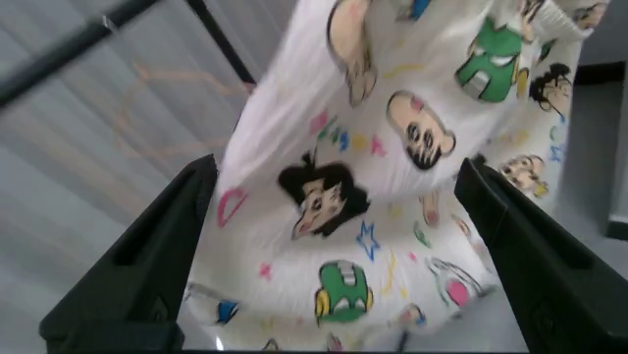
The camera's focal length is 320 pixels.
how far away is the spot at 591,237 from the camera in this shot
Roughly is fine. around 101 cm
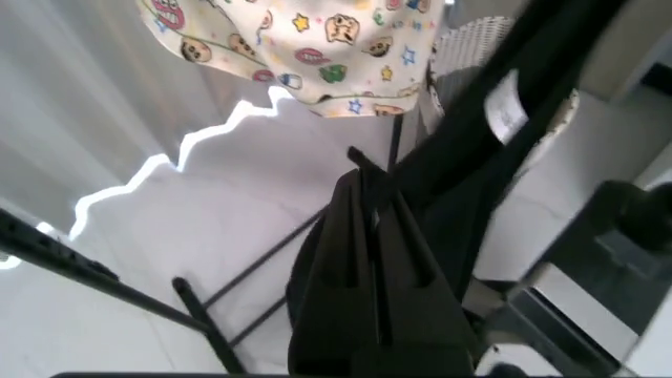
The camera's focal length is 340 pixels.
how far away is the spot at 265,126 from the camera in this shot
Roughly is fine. around 134 cm
